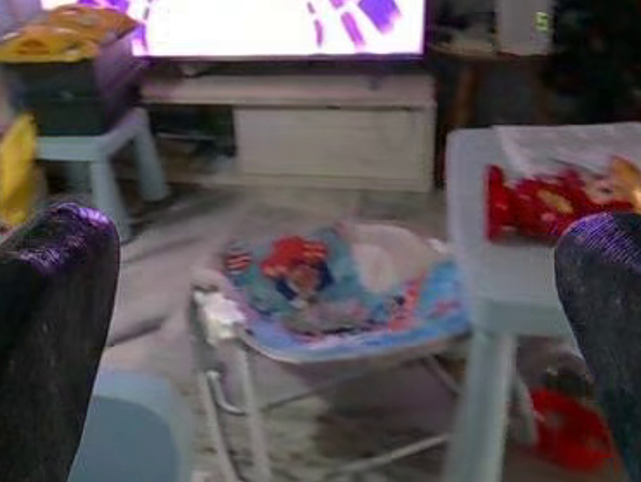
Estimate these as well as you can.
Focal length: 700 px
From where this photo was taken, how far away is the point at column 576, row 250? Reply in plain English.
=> That's 103 mm.
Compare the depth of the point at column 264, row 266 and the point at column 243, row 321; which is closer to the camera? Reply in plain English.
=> The point at column 243, row 321 is nearer.
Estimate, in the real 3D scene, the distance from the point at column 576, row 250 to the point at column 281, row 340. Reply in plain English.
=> Just about 854 mm.
